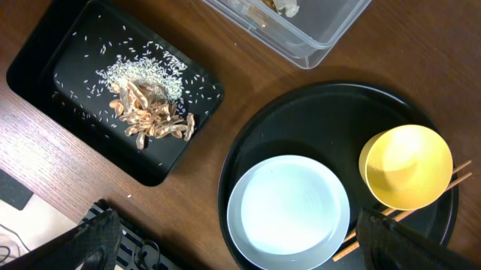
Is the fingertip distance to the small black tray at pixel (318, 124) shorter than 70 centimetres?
Yes.

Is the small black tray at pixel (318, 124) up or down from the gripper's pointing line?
Down.

